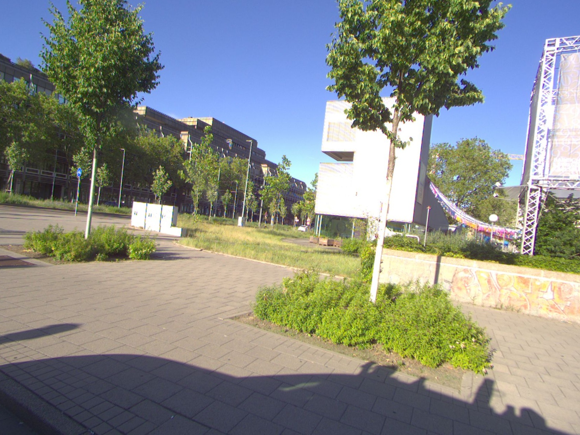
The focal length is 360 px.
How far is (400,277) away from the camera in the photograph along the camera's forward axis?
28.7 ft

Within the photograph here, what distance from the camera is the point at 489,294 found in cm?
786

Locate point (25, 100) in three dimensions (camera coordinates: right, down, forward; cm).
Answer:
(-3679, -1559, 4929)

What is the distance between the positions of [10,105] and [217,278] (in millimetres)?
57289

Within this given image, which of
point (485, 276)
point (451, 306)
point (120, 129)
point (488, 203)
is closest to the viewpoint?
point (451, 306)

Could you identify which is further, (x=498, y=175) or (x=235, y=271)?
(x=498, y=175)

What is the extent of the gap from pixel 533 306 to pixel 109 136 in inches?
407

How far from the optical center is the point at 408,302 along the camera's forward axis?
4.78 meters

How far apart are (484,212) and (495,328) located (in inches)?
2661

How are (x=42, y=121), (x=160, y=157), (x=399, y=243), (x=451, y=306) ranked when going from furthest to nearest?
(x=160, y=157)
(x=42, y=121)
(x=399, y=243)
(x=451, y=306)

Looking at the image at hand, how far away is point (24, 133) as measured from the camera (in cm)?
4710

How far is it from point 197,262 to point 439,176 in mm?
75557

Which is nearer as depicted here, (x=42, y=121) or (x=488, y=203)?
(x=42, y=121)

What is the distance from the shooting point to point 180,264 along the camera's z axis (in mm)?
8587

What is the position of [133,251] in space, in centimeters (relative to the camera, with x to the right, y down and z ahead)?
(-368, 77, 831)

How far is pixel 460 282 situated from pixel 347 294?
3.61 m

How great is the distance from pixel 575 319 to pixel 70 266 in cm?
997

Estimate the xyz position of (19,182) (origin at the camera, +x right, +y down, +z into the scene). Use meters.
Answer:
(-46.27, -5.66, 60.25)

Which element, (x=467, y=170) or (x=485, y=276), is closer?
(x=485, y=276)

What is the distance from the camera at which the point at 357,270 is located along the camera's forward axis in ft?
34.8

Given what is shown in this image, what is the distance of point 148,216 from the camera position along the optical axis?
765 inches

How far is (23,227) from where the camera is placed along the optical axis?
44.3 feet

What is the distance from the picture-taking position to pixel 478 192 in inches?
2655
